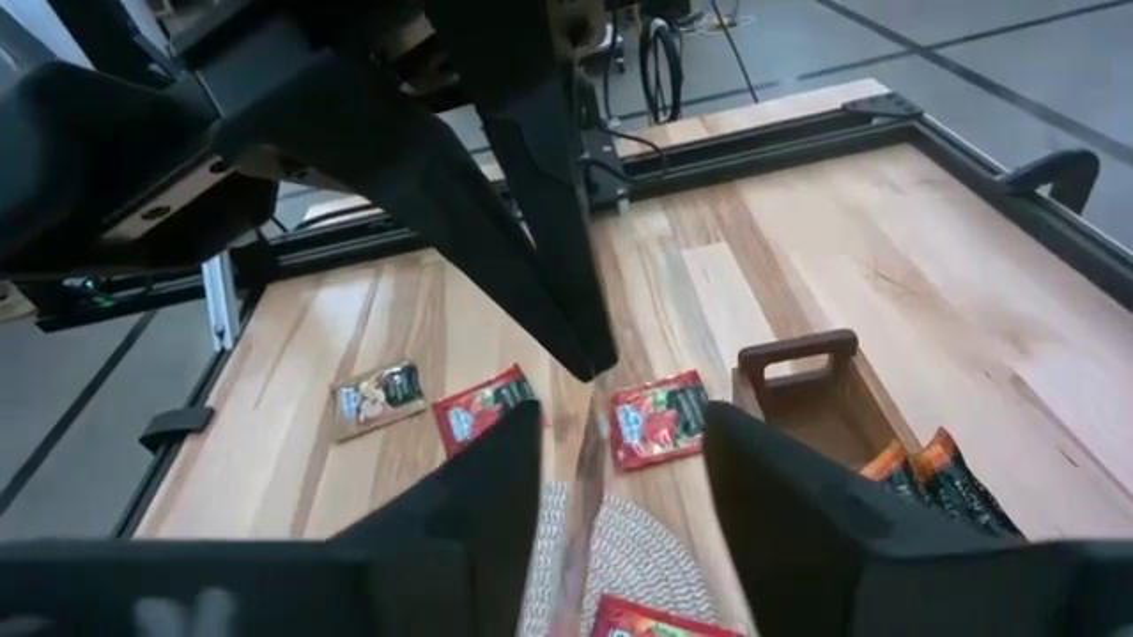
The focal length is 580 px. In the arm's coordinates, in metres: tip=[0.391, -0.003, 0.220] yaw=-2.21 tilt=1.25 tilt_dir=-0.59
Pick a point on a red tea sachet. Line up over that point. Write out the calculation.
Red tea sachet: at (659, 407)
Where the gripper would land: below the picture
Offset right in the picture ≈ 0.016 m
Offset up in the picture ≈ 0.199 m
Picture right, in the arm's axes = (cos(yaw), sin(yaw)) = (cos(-2.21), sin(-2.21)) = (-0.597, -0.803)
Picture up, in the arm's axes = (-sin(yaw), cos(yaw)) = (0.803, -0.597)
Move = offset right × picture right + offset up × picture up = 0.016 × (-0.597, -0.803) + 0.199 × (0.803, -0.597) = (0.150, -0.132) m
Target = tip + move = (0.391, -0.003) + (0.150, -0.132) = (0.541, -0.135) m
Distance to move = √(0.150² + (-0.132)²) = 0.200 m
Lined up before the move (within 0.02 m)? 0.200 ≥ 0.02, so no
